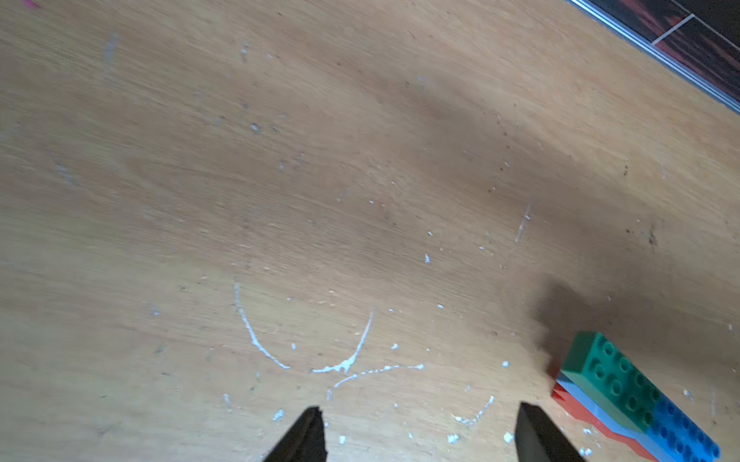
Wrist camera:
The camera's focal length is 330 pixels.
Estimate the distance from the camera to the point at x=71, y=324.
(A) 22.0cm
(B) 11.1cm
(A) 22.0cm

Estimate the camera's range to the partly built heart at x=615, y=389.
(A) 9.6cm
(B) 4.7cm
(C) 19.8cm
(C) 19.8cm

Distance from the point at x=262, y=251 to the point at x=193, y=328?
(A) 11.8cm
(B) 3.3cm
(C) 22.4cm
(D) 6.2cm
(D) 6.2cm

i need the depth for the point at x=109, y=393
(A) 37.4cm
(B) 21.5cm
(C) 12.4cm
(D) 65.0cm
(B) 21.5cm

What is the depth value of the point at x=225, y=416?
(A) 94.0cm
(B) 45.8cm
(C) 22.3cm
(C) 22.3cm

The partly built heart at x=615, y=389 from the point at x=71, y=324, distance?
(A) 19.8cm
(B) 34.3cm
(B) 34.3cm

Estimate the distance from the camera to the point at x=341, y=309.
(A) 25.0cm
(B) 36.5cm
(A) 25.0cm

